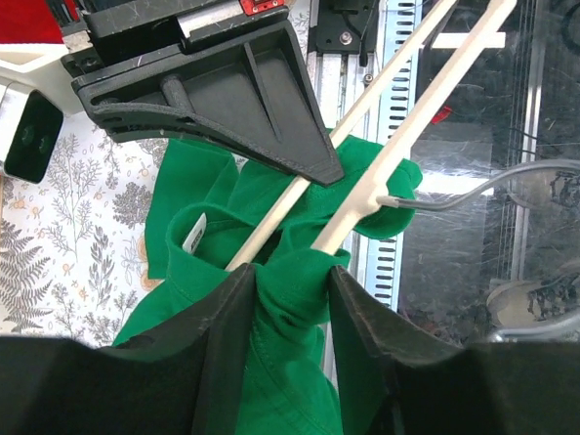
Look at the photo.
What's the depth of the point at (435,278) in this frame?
44.2 cm.
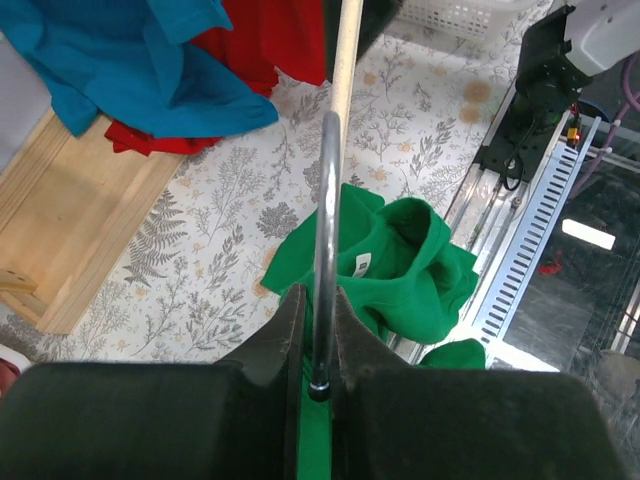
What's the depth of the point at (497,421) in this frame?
3.2 cm.
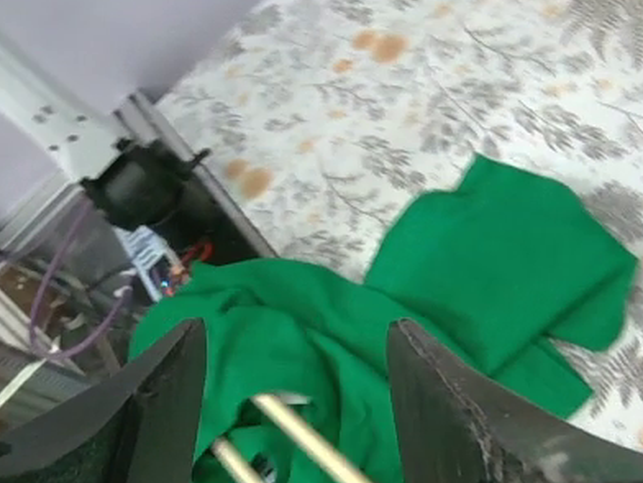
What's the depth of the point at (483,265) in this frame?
47.8 cm.
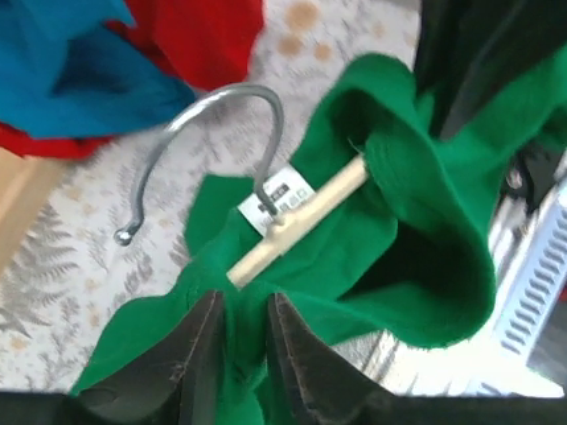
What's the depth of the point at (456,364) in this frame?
50.7 cm.
